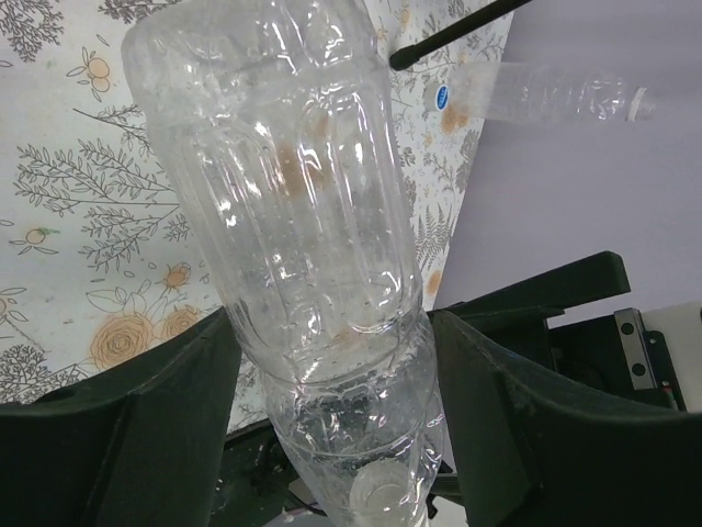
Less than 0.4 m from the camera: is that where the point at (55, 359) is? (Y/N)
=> Y
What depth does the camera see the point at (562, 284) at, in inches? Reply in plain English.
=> The point at (562, 284) appears at a camera distance of 8.7 in.
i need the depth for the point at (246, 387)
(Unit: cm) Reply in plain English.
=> The depth of the point at (246, 387) is 38.7 cm.
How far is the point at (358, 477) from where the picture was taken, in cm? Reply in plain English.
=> The depth of the point at (358, 477) is 14.5 cm.
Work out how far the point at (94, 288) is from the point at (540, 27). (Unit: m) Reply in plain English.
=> The distance from the point at (94, 288) to the point at (540, 27) is 0.665 m.
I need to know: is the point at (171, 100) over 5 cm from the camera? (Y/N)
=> Y
